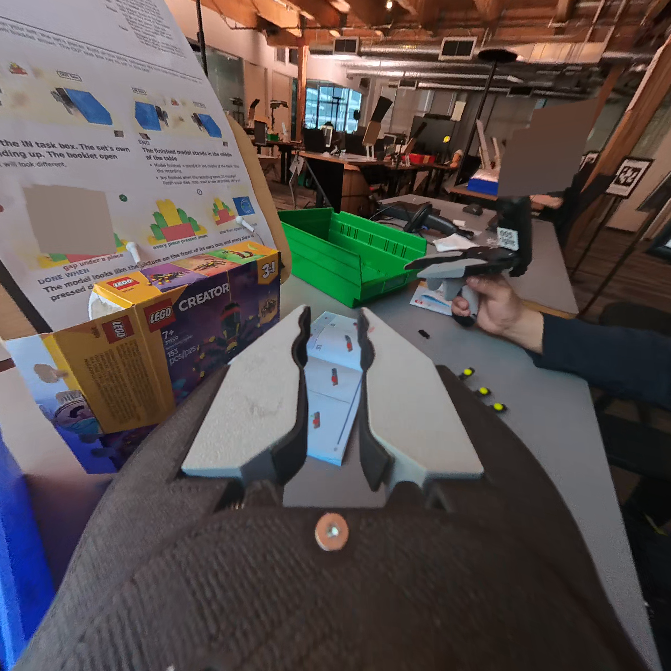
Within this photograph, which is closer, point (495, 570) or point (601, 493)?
point (495, 570)

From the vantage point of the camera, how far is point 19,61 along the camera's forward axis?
0.214m

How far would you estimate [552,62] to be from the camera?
4.976 m

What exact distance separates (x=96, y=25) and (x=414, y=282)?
578 millimetres

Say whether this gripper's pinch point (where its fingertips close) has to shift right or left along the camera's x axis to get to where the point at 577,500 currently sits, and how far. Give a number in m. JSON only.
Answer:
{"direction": "right", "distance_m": 0.222}

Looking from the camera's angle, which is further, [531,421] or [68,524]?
[531,421]

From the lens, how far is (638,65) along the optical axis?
177.20 inches

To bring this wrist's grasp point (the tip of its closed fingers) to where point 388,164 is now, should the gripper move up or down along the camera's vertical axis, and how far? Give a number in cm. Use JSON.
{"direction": "up", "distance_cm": 218.8}

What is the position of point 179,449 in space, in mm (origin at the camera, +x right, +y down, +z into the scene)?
(-37, 27, 68)

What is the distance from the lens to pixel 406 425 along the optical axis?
7.4 centimetres

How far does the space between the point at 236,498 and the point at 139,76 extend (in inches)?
16.35

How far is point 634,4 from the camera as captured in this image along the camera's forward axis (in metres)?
4.402

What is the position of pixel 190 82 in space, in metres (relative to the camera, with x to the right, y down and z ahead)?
(-0.173, -0.302, 0.336)

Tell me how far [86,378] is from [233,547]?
7.46 inches

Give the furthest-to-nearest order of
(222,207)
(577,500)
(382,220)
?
(382,220) → (222,207) → (577,500)

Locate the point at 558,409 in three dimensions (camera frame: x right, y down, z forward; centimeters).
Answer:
(28.1, 9.3, 35.5)

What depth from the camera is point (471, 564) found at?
46 millimetres

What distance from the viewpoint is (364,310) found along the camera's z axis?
4.96 inches

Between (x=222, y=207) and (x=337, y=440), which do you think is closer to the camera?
(x=337, y=440)

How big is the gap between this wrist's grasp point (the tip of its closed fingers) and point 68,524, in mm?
243

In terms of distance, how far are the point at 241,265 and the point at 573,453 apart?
39.3 cm

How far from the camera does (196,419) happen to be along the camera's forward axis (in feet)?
0.246

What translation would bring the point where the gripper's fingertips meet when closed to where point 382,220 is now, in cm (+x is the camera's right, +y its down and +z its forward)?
(16.7, -39.5, 85.4)

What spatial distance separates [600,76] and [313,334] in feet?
25.699

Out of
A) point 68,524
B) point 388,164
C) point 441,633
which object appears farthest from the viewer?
point 388,164

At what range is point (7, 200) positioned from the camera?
0.202 meters

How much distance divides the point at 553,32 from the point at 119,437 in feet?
26.797
